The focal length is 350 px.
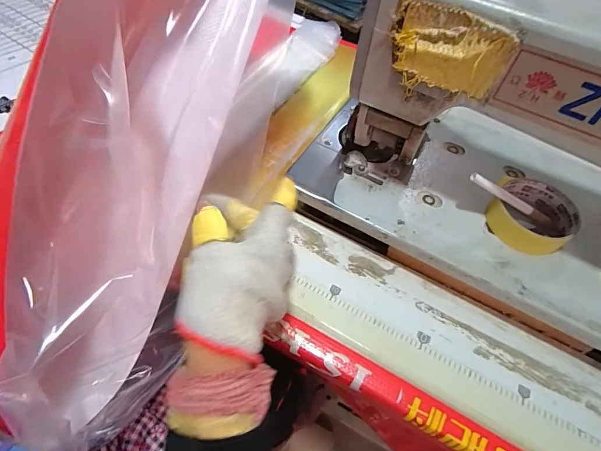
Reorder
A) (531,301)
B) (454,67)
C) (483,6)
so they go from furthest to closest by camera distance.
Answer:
(531,301) → (454,67) → (483,6)

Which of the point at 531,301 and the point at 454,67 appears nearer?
the point at 454,67

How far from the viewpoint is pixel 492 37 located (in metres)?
0.250

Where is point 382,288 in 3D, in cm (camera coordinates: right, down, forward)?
(9.0, 6.9, 38.9)

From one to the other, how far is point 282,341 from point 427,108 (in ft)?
0.854

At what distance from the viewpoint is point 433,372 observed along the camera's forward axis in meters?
0.341

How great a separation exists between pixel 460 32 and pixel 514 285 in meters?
0.234

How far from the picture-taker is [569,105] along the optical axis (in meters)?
0.258

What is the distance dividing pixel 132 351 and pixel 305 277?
17.9 cm

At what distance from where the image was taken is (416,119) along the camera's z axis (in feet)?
1.108

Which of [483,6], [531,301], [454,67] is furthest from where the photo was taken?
[531,301]

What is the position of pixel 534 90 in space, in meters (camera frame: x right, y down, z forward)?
(0.176, -0.102, 0.263)

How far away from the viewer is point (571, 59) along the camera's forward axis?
9.40 inches

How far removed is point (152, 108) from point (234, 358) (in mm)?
199

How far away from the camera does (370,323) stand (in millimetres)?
366

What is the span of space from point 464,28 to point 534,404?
337mm

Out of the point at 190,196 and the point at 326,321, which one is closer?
the point at 190,196

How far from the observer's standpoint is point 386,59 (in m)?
0.310

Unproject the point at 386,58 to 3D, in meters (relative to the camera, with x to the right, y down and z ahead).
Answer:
(0.076, -0.148, 0.309)

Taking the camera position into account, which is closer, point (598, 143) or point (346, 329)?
point (598, 143)

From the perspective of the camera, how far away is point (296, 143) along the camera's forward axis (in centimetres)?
45.9

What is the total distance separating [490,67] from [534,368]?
0.290 m

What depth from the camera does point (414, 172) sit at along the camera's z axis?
1.381ft
